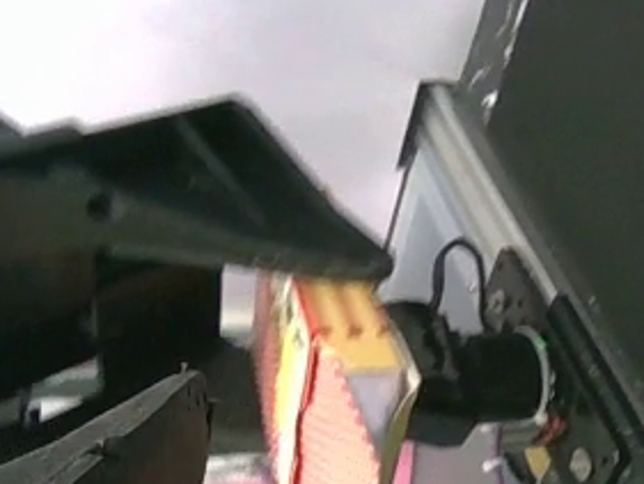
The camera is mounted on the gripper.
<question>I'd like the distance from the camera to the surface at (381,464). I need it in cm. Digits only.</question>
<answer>20.0</answer>
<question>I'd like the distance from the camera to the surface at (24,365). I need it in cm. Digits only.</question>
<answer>28.4</answer>
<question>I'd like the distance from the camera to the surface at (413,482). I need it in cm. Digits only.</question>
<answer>85.9</answer>
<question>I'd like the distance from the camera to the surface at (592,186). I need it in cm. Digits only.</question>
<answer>54.6</answer>
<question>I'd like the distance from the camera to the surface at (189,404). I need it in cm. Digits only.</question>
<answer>14.1</answer>
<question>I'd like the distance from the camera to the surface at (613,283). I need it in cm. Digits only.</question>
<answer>52.6</answer>
